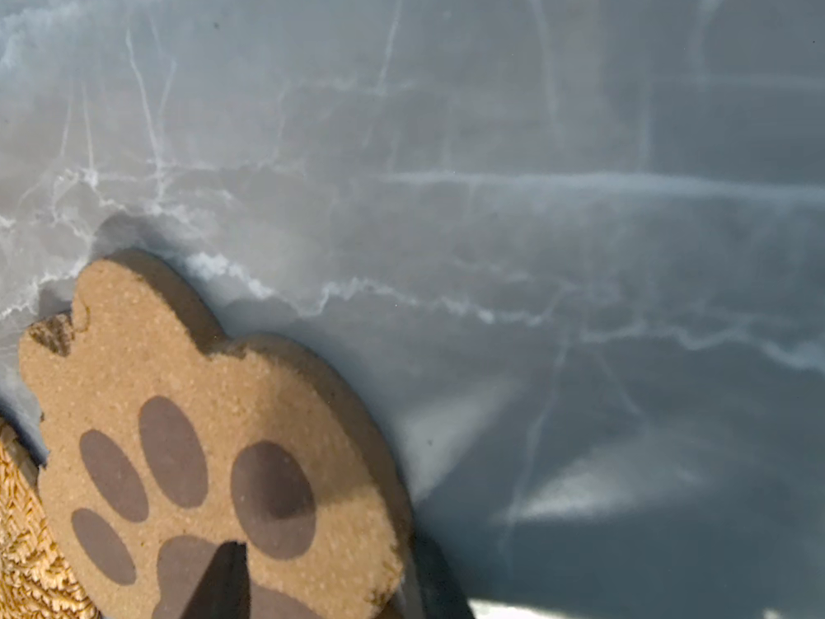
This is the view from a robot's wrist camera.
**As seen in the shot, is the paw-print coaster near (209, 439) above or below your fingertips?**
above

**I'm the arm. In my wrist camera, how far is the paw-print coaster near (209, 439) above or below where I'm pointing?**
0.9cm up

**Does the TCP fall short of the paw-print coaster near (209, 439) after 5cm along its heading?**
no

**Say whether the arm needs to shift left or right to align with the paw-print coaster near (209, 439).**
left

